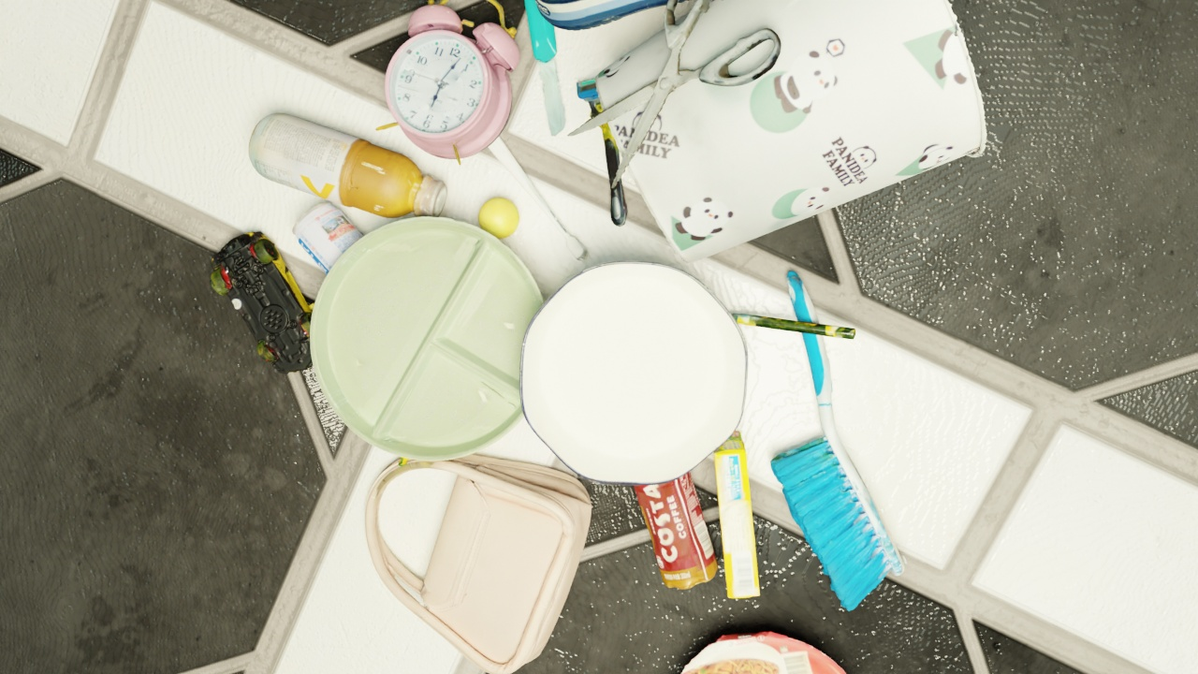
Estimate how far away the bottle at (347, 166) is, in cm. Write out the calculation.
Opposite edges: (250, 137), (443, 204)
Physical span parallel to the image plane ≈ 20.0 cm
Span in pixels = √((443 − 250)² + (204 − 137)²) = 204 px
Focal length ≈ 860 px
Distance from the camera = focal length × physical span ÷ span in pixels = 860 × 20.0 ÷ 204 = 84.3 cm
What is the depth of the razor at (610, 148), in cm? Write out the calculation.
Opposite edges: (585, 79), (624, 224)
Physical span parallel to the image plane ≈ 14.5 cm
Span in pixels = √((624 − 585)² + (224 − 79)²) = 150 px
Distance from the camera = focal length × physical span ÷ span in pixels = 860 × 14.5 ÷ 150 = 83.1 cm
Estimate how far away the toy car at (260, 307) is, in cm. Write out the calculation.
Opposite edges: (226, 243), (311, 365)
Physical span parallel to the image plane ≈ 15.2 cm
Span in pixels = √((311 − 226)² + (365 − 243)²) = 149 px
Distance from the camera = focal length × physical span ÷ span in pixels = 860 × 15.2 ÷ 149 = 87.7 cm
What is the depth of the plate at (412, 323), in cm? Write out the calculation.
Opposite edges: (426, 217), (426, 460)
Physical span parallel to the image plane ≈ 23.0 cm
Span in pixels = 460 − 217 = 243 px
Distance from the camera = focal length × physical span ÷ span in pixels = 860 × 23.0 ÷ 243 = 81.4 cm
